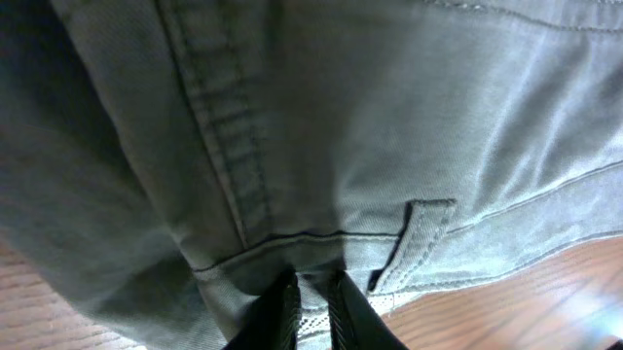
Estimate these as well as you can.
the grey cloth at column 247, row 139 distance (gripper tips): 0.05 m.
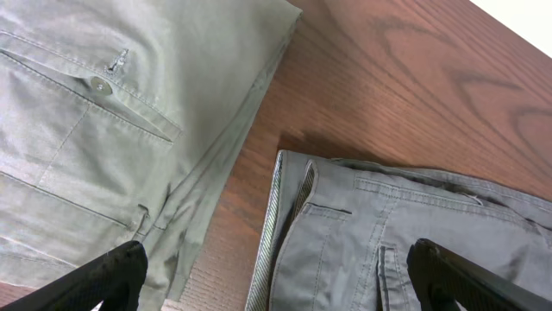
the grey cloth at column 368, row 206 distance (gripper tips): 0.20 m.
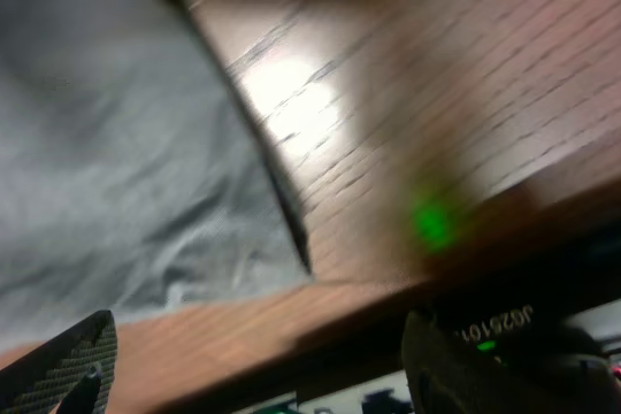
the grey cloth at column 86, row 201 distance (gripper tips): 0.08 m.
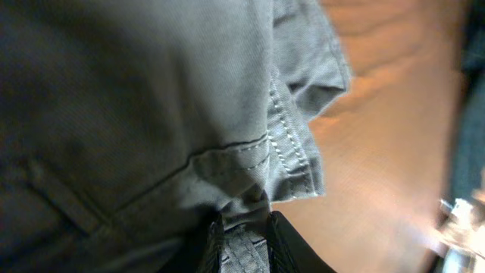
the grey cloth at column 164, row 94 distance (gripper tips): 0.06 m.
